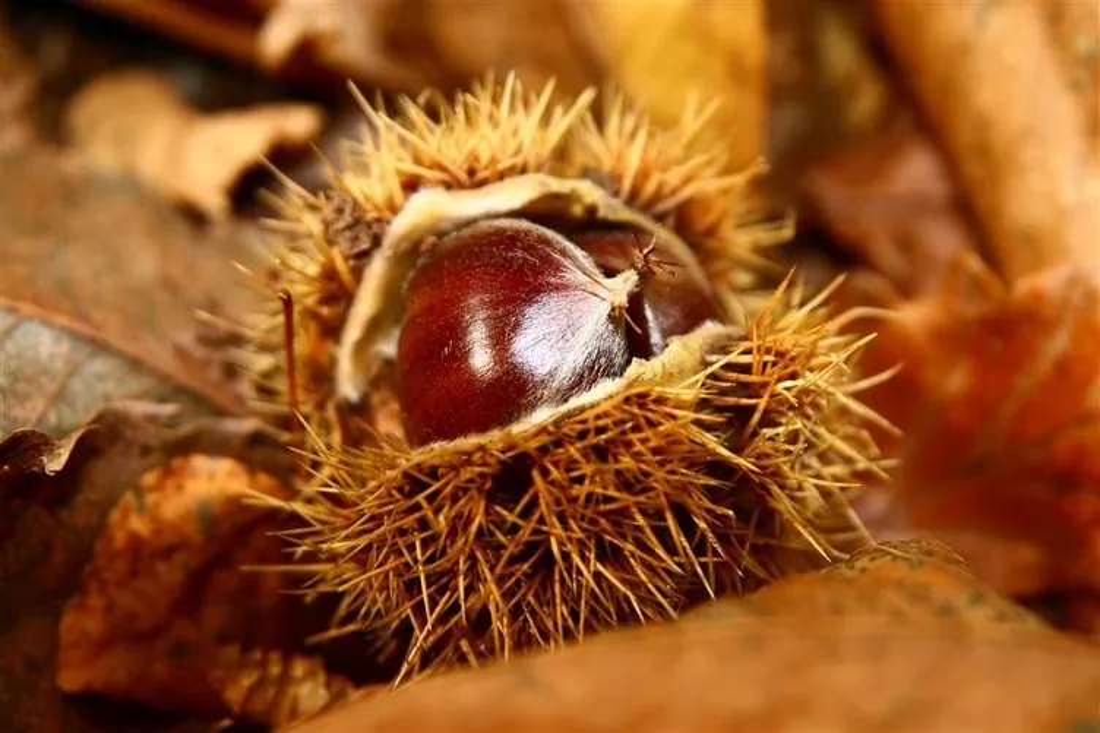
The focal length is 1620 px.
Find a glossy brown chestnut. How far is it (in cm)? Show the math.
Pixel: (506, 329)
Endpoints: (398, 391), (635, 271)
Size in the image = √((635 − 398)² + (391 − 271)²) = 266 px
Actual size ≈ 3.0 cm
Distance from the camera = focal length × actual size / size in the image = 1620 × 3.0 / 266 = 18.3 cm
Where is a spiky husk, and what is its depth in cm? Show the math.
Pixel: (572, 468)
Endpoints: (261, 280), (857, 525)
Size in the image = √((857 − 261)² + (525 − 280)²) = 644 px
Actual size ≈ 7.3 cm
Distance from the camera = focal length × actual size / size in the image = 1620 × 7.3 / 644 = 18.4 cm
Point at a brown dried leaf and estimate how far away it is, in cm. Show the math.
Pixel: (192, 602)
Endpoints: (148, 473), (236, 713)
Size in the image = √((236 − 148)² + (713 − 473)²) = 256 px
Actual size ≈ 3.2 cm
Distance from the camera = focal length × actual size / size in the image = 1620 × 3.2 / 256 = 20.2 cm
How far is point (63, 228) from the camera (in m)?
0.228
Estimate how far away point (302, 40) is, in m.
0.254
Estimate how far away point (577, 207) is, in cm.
19.7
